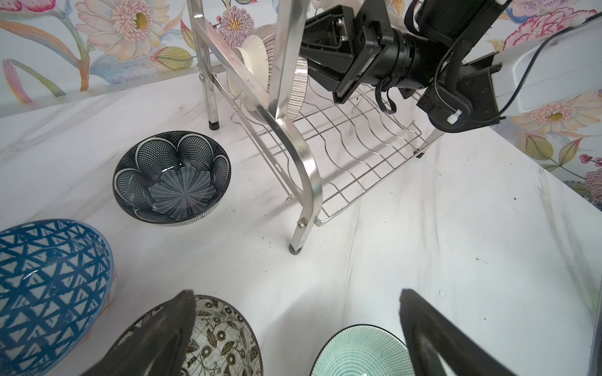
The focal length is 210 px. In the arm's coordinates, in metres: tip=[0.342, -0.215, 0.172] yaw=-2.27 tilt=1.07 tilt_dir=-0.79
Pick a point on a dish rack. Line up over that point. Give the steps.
Dish rack: pixel (331, 153)
Where the gripper would land: (269, 323)
Error right in the image ≈ 0.090 m
Error up in the image ≈ 0.239 m
Image right, in the arm's axes = (cos(yaw), sin(yaw)) = (cos(-2.27), sin(-2.27)) = (-0.644, -0.765)
Image up, in the arm's axes = (-sin(yaw), cos(yaw)) = (0.765, -0.644)
Move = error right * image right + error up * image up = 0.090 * (-0.644, -0.765) + 0.239 * (0.765, -0.644) = (0.125, -0.223) m
New position = tip + move = (0.342, -0.215) + (0.125, -0.223) = (0.467, -0.438) m
Length of the move = sqrt(0.125^2 + (-0.223)^2) = 0.256 m
Already lined up (within 0.02 m)? 0.256 >= 0.02, so no
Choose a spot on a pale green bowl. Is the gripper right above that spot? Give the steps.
Pale green bowl: pixel (362, 350)
Where the gripper would land: (269, 323)
Error right in the image ≈ 0.093 m
Error up in the image ≈ -0.021 m
Image right, in the arm's axes = (cos(yaw), sin(yaw)) = (cos(-2.27), sin(-2.27)) = (-0.644, -0.765)
Image up, in the arm's axes = (-sin(yaw), cos(yaw)) = (0.765, -0.644)
Move = error right * image right + error up * image up = 0.093 * (-0.644, -0.765) + (-0.021) * (0.765, -0.644) = (-0.076, -0.058) m
New position = tip + move = (0.342, -0.215) + (-0.076, -0.058) = (0.266, -0.273) m
Length of the move = sqrt((-0.076)^2 + (-0.058)^2) = 0.096 m
Lined up (within 0.02 m)? 0.096 >= 0.02, so no
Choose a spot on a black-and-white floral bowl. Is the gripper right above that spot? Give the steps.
Black-and-white floral bowl: pixel (172, 173)
Where the gripper would land: (269, 323)
Error right in the image ≈ -0.138 m
Error up in the image ≈ 0.153 m
Image right, in the arm's axes = (cos(yaw), sin(yaw)) = (cos(-2.27), sin(-2.27)) = (-0.644, -0.765)
Image up, in the arm's axes = (-sin(yaw), cos(yaw)) = (0.765, -0.644)
Move = error right * image right + error up * image up = -0.138 * (-0.644, -0.765) + 0.153 * (0.765, -0.644) = (0.206, 0.007) m
New position = tip + move = (0.342, -0.215) + (0.206, 0.007) = (0.548, -0.208) m
Length of the move = sqrt(0.206^2 + 0.007^2) = 0.206 m
Lined up (within 0.02 m)? 0.206 >= 0.02, so no
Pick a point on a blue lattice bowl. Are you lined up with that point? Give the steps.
Blue lattice bowl: pixel (55, 253)
Where the gripper would land: (269, 323)
Error right in the image ≈ -0.211 m
Error up in the image ≈ 0.052 m
Image right, in the arm's axes = (cos(yaw), sin(yaw)) = (cos(-2.27), sin(-2.27)) = (-0.644, -0.765)
Image up, in the arm's axes = (-sin(yaw), cos(yaw)) = (0.765, -0.644)
Move = error right * image right + error up * image up = -0.211 * (-0.644, -0.765) + 0.052 * (0.765, -0.644) = (0.176, 0.128) m
New position = tip + move = (0.342, -0.215) + (0.176, 0.128) = (0.518, -0.087) m
Length of the move = sqrt(0.176^2 + 0.128^2) = 0.218 m
Lined up (within 0.02 m)? 0.218 >= 0.02, so no
